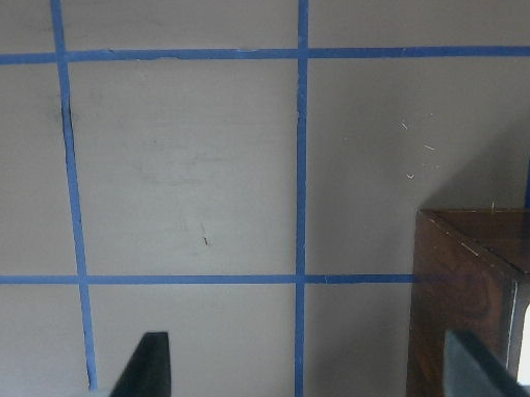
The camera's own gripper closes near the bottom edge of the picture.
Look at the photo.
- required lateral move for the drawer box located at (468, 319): Right
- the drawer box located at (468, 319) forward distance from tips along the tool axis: 23.4 centimetres
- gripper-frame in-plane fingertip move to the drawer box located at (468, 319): 15.4 centimetres to the right and 6.2 centimetres down
